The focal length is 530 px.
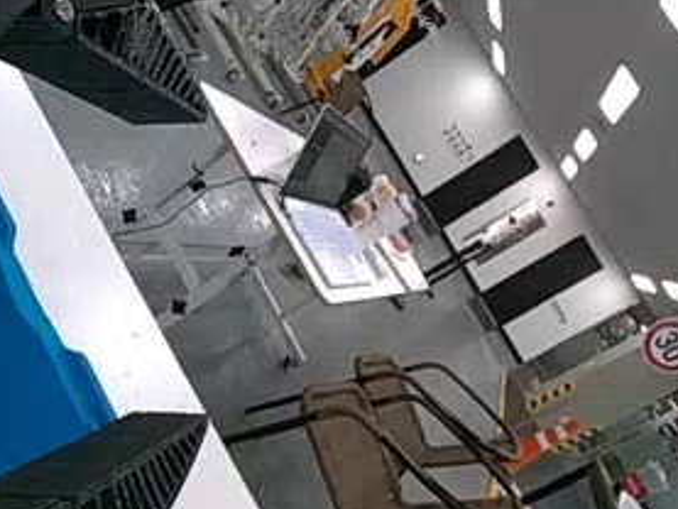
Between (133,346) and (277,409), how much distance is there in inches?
68.36

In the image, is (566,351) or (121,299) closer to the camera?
(121,299)

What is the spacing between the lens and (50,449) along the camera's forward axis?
0.321m

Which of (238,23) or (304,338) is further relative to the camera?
(238,23)

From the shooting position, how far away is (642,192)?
5.757 meters

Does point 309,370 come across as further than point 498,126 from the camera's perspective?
No

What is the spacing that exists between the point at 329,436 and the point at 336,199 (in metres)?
0.652

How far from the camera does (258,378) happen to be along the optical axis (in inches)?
84.09

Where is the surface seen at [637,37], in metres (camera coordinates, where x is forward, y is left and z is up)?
(3.854, -2.292, 1.671)

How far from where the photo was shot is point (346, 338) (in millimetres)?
3224

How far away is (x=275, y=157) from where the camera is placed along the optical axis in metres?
1.402

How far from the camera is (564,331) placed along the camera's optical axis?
9.373m

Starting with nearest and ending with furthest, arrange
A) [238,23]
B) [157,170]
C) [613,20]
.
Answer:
[157,170] → [613,20] → [238,23]

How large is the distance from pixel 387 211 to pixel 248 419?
0.910 metres

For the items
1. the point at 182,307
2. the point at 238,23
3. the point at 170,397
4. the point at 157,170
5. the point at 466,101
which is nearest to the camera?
the point at 170,397

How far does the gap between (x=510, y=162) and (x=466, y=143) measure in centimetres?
86.6

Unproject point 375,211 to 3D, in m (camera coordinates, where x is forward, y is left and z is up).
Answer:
(1.667, -0.119, 0.134)

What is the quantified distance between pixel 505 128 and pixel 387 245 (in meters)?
7.212

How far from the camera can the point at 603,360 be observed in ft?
24.133

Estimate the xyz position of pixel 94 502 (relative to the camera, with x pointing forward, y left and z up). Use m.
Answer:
(0.125, 0.054, -0.056)

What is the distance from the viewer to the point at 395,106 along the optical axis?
8466 mm

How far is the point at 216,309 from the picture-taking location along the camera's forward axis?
216.7 cm

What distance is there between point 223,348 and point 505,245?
7933 millimetres
